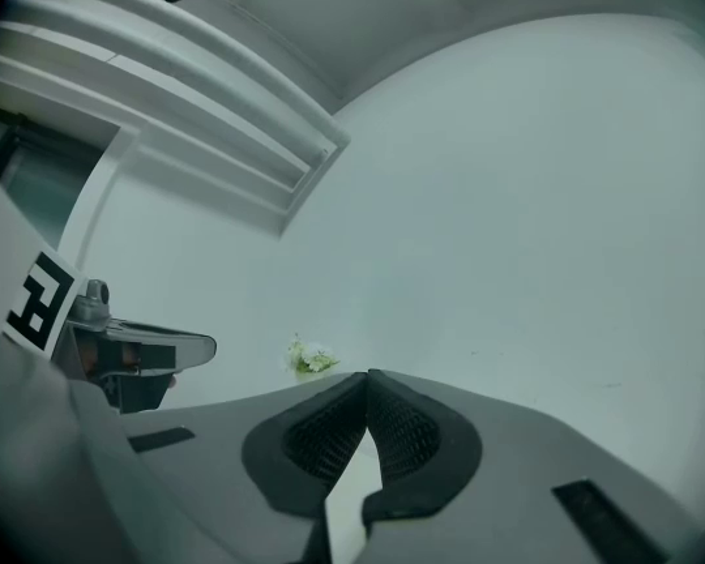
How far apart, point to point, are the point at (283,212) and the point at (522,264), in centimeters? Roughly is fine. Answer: around 119 cm
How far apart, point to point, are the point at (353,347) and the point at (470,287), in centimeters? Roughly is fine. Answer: around 39 cm
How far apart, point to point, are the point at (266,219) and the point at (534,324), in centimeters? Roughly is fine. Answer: around 123 cm
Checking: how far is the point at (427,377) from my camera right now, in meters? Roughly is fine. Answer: around 0.44 m
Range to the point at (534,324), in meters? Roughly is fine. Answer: around 0.31 m
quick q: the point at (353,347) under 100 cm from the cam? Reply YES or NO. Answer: YES
